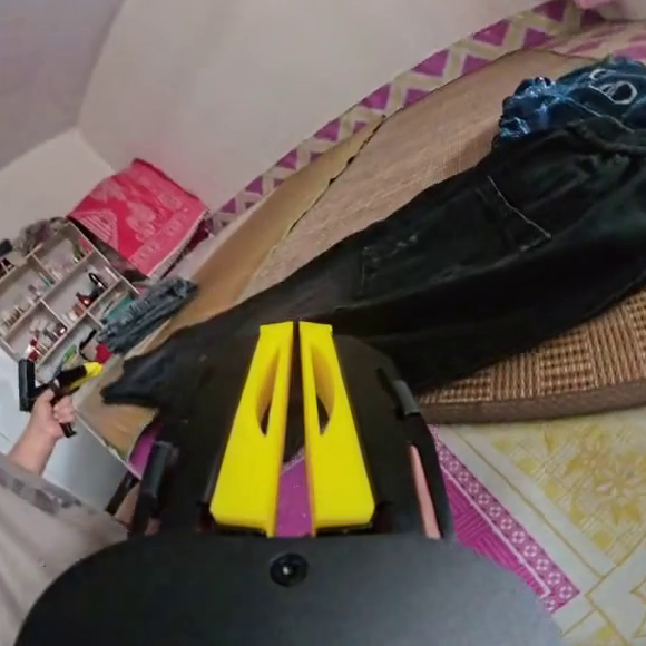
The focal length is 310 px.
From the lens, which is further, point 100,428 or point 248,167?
point 248,167

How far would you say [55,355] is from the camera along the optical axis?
222.7cm

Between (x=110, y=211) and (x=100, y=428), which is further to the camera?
(x=110, y=211)

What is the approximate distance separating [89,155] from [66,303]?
1925 mm

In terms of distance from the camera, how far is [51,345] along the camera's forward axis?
2.198 metres

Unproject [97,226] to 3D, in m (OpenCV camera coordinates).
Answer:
(-2.145, -0.939, 2.440)

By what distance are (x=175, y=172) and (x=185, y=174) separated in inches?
5.31

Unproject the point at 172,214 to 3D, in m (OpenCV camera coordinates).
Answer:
(-1.511, -1.108, 2.832)

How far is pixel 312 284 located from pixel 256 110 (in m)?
2.306

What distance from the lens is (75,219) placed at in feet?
7.759

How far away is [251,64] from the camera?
178.9 centimetres

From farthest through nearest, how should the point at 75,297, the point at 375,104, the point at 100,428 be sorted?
the point at 75,297 > the point at 375,104 > the point at 100,428

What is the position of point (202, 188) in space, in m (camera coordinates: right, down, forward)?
(-1.213, -1.375, 2.877)

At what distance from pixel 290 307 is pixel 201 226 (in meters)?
3.023

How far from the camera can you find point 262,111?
2086 mm

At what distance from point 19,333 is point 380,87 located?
3617 millimetres

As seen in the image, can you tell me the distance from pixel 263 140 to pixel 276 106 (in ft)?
1.104

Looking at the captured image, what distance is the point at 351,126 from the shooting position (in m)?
1.979

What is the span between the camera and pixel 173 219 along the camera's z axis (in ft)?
9.277

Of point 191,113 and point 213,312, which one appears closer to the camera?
point 213,312

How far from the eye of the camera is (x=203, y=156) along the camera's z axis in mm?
2563

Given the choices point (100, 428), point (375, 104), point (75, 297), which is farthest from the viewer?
point (75, 297)

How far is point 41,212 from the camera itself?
2.404m
